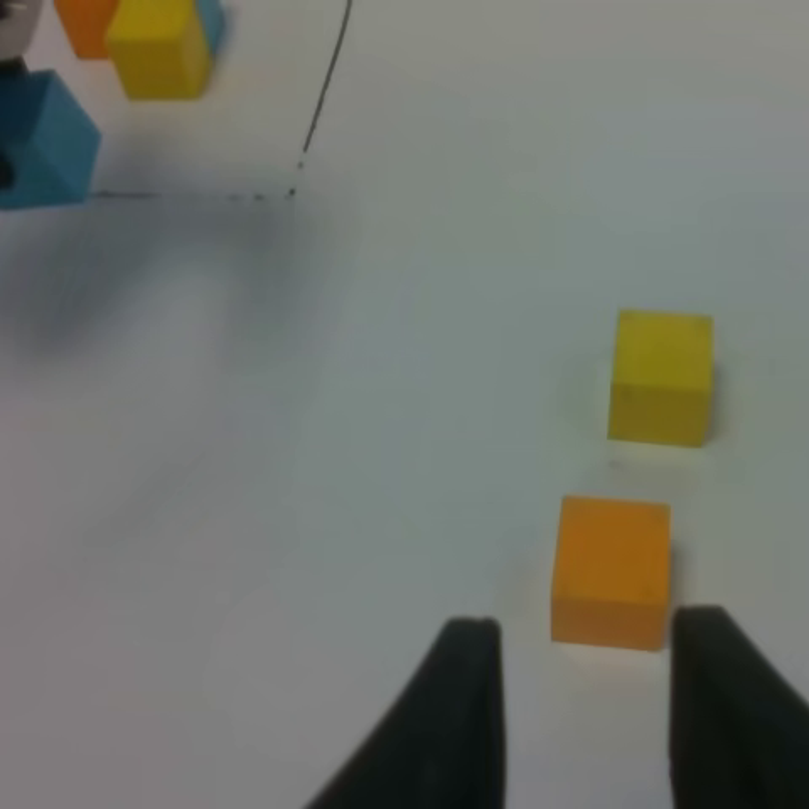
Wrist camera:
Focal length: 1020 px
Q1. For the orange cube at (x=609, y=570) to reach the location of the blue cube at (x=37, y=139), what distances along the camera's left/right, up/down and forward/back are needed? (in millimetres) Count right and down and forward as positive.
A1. [-210, -157, 20]

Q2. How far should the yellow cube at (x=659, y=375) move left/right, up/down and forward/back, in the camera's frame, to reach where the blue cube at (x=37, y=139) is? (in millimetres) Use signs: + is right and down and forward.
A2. [-233, -86, -31]

